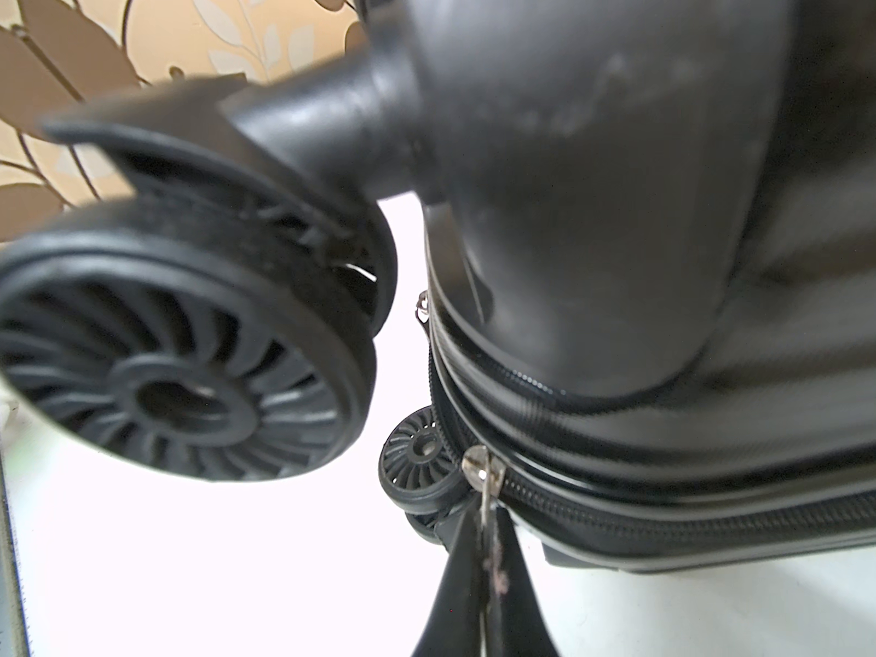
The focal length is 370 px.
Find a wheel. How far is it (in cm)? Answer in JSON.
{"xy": [425, 484], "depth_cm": 17.7}
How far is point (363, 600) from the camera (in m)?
0.183
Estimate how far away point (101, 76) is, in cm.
49.6
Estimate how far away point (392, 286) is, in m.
0.083
